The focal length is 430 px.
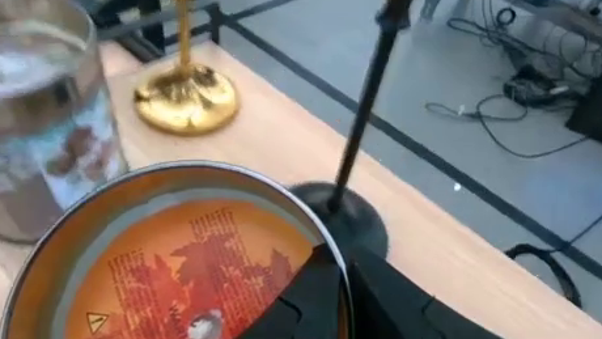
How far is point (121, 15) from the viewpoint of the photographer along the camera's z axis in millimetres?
553

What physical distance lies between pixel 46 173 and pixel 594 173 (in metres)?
2.254

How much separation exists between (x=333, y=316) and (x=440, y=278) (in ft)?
0.516

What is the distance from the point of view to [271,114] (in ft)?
0.880

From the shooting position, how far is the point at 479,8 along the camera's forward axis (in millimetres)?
2802

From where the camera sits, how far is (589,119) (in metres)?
2.070

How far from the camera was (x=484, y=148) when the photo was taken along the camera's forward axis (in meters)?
1.904

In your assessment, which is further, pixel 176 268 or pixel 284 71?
pixel 284 71

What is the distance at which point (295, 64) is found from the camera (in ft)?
6.935

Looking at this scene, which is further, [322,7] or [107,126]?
[322,7]

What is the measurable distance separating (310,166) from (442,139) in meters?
1.779

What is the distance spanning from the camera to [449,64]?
92.20 inches

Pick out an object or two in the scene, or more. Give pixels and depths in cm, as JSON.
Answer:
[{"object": "orange-labelled can", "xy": [172, 278], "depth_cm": 12.2}]

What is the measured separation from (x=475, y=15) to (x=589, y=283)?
74.33 inches

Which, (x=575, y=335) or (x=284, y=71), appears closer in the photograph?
(x=575, y=335)

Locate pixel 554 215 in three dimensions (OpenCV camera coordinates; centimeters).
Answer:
(101.5, 18.4, 168.8)

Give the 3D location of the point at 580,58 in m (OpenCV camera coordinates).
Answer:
(1.579, -0.628, 2.419)

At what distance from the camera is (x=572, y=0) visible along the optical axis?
96.28 inches
